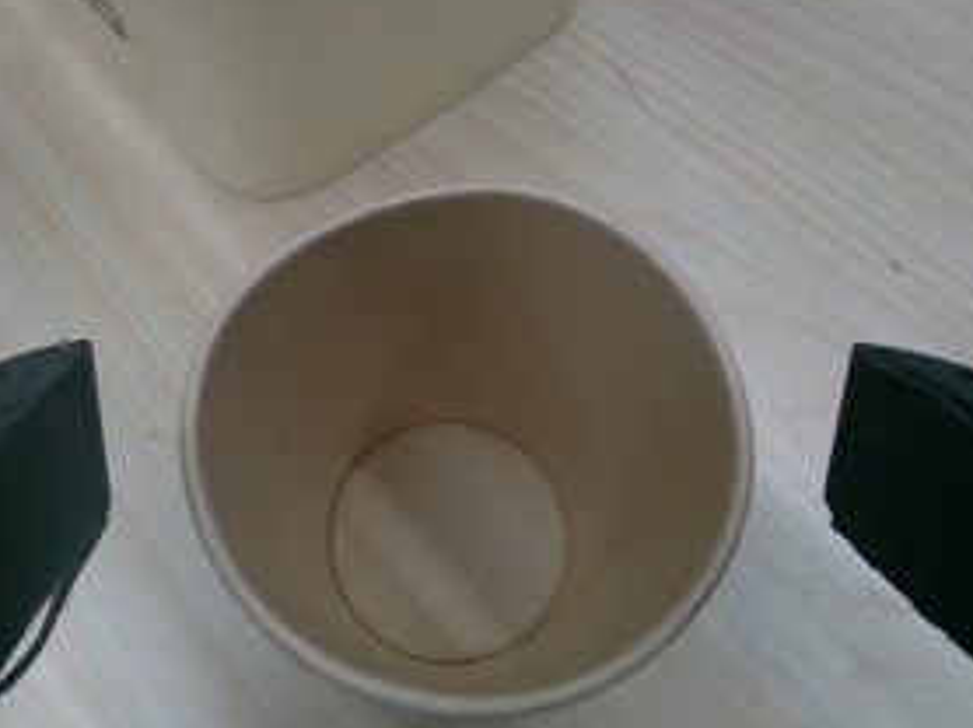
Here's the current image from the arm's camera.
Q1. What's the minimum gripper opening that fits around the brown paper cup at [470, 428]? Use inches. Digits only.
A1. 2.8

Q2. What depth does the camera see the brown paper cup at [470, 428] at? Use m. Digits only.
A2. 0.181

